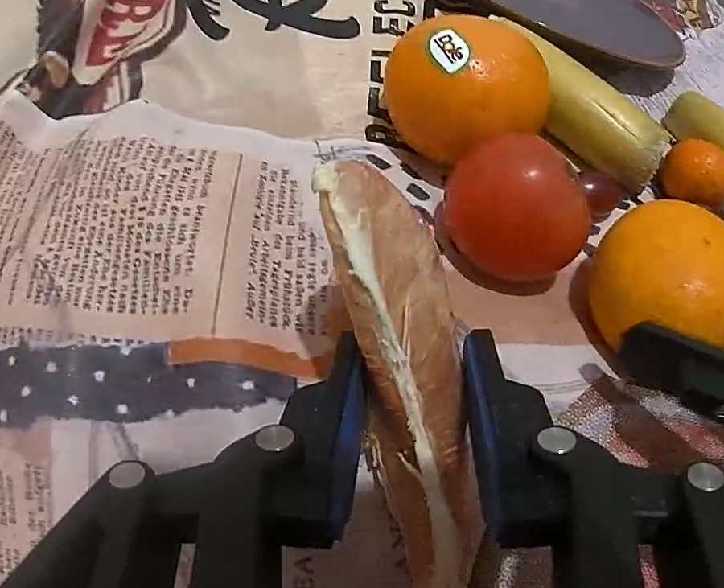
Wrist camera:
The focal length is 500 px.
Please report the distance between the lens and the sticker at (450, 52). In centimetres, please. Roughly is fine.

approximately 15 cm

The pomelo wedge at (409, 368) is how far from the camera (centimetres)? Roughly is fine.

approximately 9 cm

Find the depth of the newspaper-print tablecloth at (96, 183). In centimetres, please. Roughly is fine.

approximately 15 cm

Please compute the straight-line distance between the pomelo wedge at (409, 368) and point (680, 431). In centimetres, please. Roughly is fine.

approximately 11 cm

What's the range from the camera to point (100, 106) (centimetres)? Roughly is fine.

approximately 17 cm

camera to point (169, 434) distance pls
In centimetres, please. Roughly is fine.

approximately 12 cm

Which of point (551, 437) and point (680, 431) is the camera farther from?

point (680, 431)

